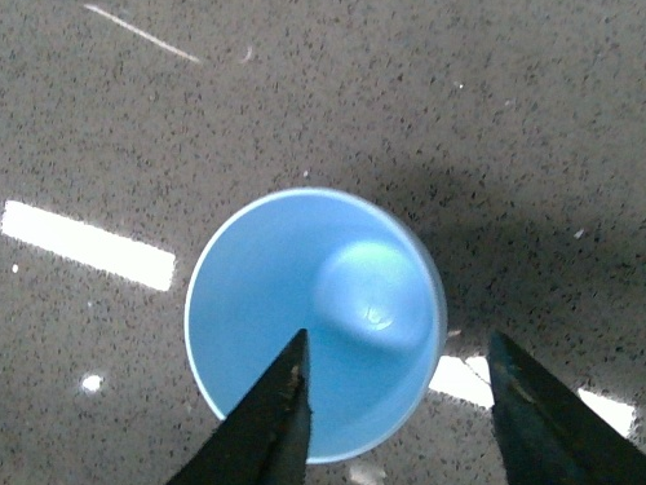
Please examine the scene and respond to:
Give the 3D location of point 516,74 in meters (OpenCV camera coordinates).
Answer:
(0.085, -0.074, 0.221)

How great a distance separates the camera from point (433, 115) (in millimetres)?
233

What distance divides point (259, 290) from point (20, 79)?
0.232m

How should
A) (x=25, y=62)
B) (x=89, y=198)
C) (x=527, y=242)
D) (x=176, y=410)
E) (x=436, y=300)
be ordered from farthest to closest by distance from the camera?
(x=25, y=62)
(x=89, y=198)
(x=176, y=410)
(x=527, y=242)
(x=436, y=300)

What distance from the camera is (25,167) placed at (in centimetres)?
31.5

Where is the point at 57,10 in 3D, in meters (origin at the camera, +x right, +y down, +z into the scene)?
(-0.160, -0.140, 0.312)

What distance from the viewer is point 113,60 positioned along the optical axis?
0.296 metres

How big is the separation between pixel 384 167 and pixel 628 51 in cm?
11.4

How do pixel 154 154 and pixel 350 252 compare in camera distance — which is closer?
pixel 350 252

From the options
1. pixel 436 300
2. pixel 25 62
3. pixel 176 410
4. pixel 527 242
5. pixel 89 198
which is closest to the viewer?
pixel 436 300

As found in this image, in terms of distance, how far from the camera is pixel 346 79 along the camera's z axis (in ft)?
0.815

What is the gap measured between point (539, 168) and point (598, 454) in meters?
0.171

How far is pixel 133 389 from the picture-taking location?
281 mm

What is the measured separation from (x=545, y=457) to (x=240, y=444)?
1.67 inches

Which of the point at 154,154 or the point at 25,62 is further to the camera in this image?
the point at 25,62

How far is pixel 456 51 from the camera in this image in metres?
0.230

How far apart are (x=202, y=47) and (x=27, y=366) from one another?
0.686ft

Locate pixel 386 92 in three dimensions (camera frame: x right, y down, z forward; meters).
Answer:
(0.030, -0.071, 0.241)

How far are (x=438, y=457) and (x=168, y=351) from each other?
5.72 inches

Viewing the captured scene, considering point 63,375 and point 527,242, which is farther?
point 63,375

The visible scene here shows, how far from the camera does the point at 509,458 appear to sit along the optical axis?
0.080m

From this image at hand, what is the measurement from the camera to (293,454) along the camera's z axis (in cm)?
6.8

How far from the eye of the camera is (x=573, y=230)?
21.0 cm
